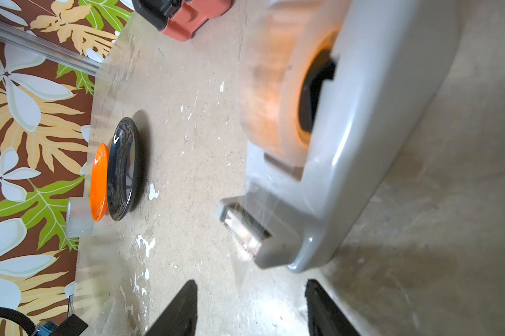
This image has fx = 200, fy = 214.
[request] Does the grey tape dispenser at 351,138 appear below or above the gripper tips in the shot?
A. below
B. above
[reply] B. above
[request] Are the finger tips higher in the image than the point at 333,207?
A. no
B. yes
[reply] A. no
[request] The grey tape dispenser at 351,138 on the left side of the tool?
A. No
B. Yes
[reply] A. No
